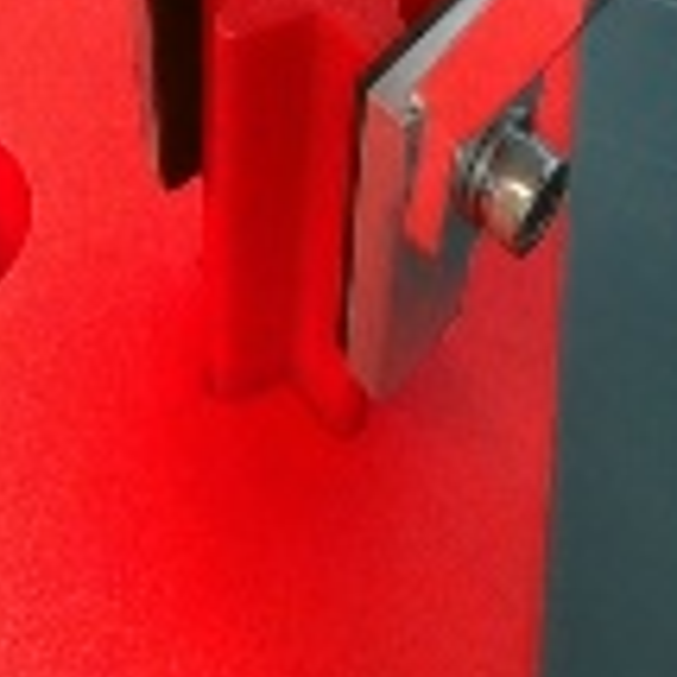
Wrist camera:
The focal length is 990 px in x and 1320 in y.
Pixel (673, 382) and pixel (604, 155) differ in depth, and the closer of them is pixel (673, 382).
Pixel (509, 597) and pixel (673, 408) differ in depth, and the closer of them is pixel (509, 597).
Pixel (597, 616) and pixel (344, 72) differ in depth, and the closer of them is pixel (344, 72).
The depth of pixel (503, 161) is 11.0 cm.
